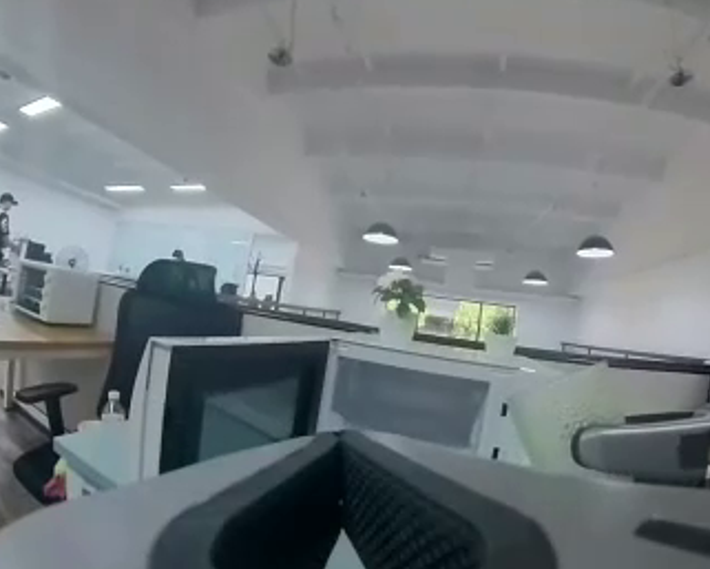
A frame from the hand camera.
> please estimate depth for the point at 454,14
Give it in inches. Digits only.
92
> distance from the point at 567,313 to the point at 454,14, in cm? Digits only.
477
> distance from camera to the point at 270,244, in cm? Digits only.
559
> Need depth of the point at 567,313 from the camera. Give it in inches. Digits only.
201
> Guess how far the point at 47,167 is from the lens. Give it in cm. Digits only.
334
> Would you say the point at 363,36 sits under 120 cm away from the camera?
no
